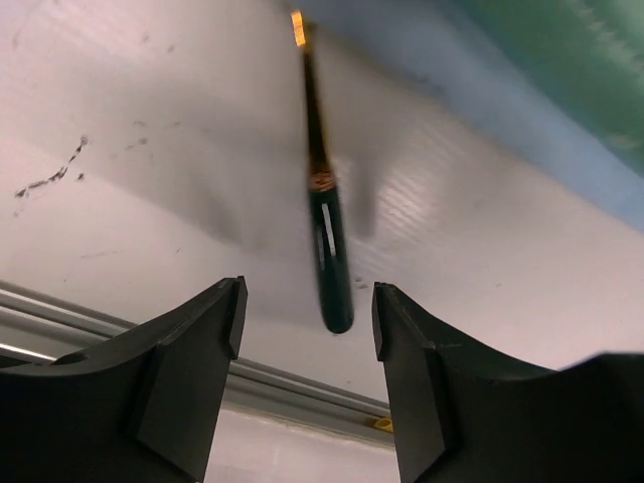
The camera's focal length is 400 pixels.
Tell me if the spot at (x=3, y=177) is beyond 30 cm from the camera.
nope
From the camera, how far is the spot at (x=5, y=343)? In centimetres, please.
17.3 cm
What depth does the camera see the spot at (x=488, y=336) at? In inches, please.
8.3 in
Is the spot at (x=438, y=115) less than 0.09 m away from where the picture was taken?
nope
